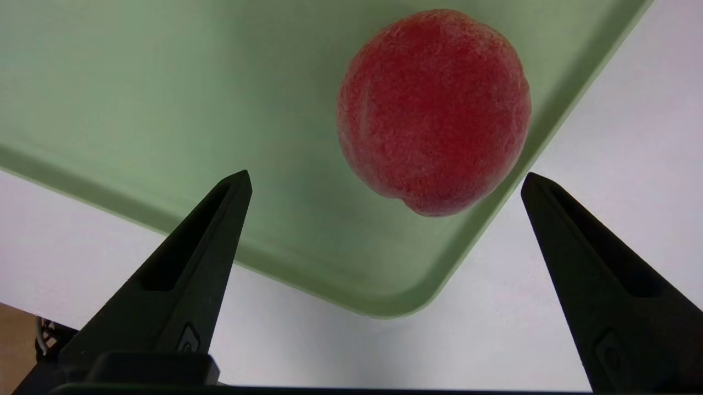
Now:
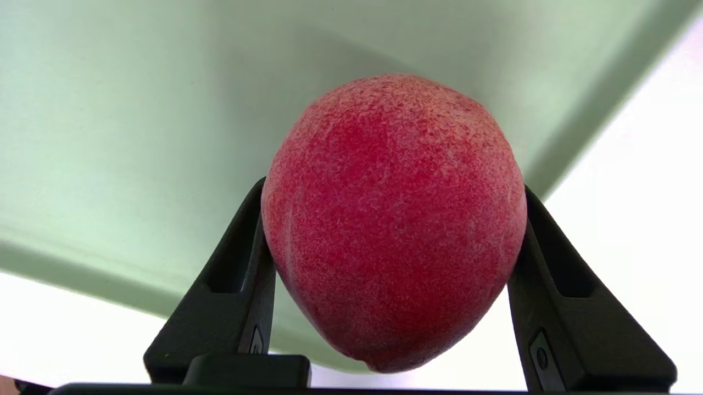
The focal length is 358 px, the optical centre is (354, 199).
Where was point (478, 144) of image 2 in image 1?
[499, 44]
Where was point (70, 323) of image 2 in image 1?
[124, 261]
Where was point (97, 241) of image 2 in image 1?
[163, 178]
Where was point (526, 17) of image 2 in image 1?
out of view
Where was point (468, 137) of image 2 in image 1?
[492, 38]
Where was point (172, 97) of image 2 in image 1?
[247, 47]
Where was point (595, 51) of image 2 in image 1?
[592, 16]
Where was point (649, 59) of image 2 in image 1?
[637, 24]
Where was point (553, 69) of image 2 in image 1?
[559, 31]
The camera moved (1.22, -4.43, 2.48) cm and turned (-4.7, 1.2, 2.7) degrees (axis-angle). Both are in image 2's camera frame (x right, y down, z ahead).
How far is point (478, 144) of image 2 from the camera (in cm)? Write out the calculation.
Same point in image 1: (499, 44)
Lens distortion: small
With the camera's turn undone = (499, 44) rotated by (4.7, -1.2, -2.7) degrees = (488, 2)
Parallax in y = 2 - 144 = -142 px
Pixels from centre = 2 - 199 = -197 px
Depth = (focal length · move down - pixels from centre · move ahead) / parallax = (358 · (-4.43) - (-197) · 2.48) / (-142) = (-1585.94 - (-488.56)) / (-142) = -1097.38 / (-142) = 7.7 cm
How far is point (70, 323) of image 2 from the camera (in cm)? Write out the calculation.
Same point in image 1: (124, 261)
Lens distortion: small
With the camera's turn undone = (124, 261) rotated by (4.7, -1.2, -2.7) degrees = (119, 243)
Parallax in y = 243 - 323 = -80 px
Pixels from centre = 243 - 199 = 44 px
Depth = (focal length · move down - pixels from centre · move ahead) / parallax = (358 · (-4.43) - 44 · 2.48) / (-80) = (-1585.94 - 109.12) / (-80) = -1695.06 / (-80) = 21.2 cm
